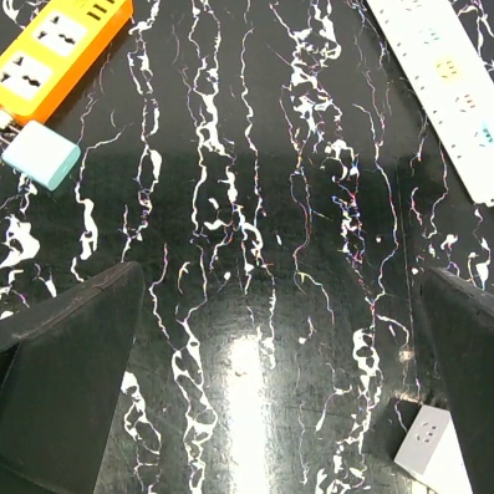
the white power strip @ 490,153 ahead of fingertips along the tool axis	306 millimeters
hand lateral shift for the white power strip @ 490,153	214 millimeters right
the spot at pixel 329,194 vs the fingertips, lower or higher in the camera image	higher
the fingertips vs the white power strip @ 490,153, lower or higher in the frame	lower
